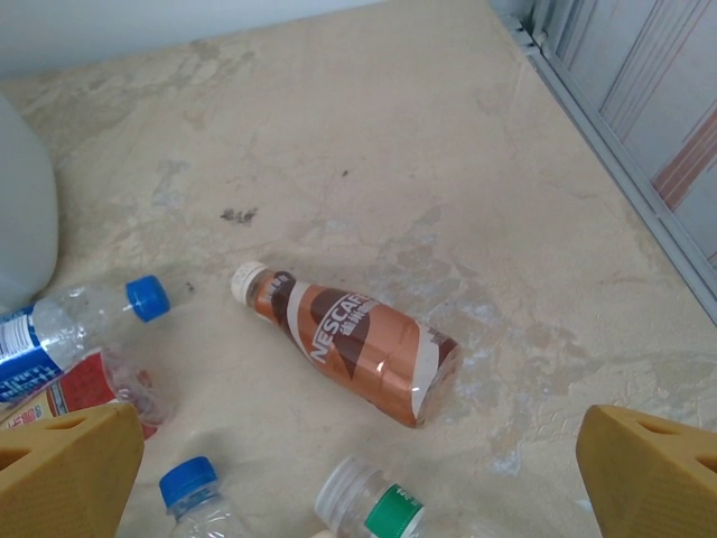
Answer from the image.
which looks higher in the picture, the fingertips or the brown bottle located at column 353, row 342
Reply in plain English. In the picture, the brown bottle located at column 353, row 342 appears higher than the fingertips.
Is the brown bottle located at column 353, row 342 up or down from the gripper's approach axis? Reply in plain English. In the tool frame, the vertical direction toward the brown bottle located at column 353, row 342 is down.
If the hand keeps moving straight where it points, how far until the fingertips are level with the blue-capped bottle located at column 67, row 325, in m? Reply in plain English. Counting only the direction the gripper points, the blue-capped bottle located at column 67, row 325 is ahead of the jaw tips by 0.163 m.
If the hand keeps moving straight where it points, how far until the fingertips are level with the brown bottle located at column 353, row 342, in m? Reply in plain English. Counting only the direction the gripper points, the brown bottle located at column 353, row 342 is ahead of the jaw tips by 0.139 m.
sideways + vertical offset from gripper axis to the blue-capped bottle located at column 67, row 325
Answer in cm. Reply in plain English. In gripper coordinates, pointing the fingers straight at the blue-capped bottle located at column 67, row 325 calls for a shift of 18.7 cm left and 8.8 cm down.
